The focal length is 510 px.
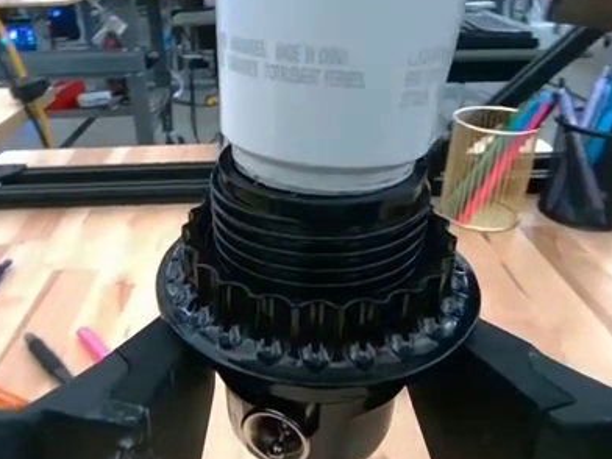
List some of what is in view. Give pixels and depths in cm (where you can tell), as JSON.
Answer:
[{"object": "toothed ring", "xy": [233, 348]}, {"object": "black ribbed socket", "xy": [316, 277], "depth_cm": 7.2}]

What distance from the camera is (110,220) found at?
0.528 m

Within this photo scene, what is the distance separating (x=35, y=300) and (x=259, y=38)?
0.422 metres

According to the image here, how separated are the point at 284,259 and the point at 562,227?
501 millimetres

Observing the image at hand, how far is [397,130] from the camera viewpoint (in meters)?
0.066

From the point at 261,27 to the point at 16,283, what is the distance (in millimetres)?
453

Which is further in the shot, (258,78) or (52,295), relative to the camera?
(52,295)

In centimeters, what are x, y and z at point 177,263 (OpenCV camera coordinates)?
(-2.1, 0.6, 8.3)

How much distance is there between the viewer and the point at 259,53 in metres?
0.063

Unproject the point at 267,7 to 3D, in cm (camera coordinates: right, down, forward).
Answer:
(-0.5, -2.7, 6.0)

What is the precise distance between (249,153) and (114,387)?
0.036 meters

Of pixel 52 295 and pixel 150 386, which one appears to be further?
pixel 52 295

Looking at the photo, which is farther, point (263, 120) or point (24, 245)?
point (24, 245)

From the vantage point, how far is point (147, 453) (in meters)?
0.057

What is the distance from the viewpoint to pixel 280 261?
0.072 meters

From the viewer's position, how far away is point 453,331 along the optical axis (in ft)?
0.248

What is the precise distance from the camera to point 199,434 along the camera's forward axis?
0.273ft

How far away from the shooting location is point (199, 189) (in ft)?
1.850
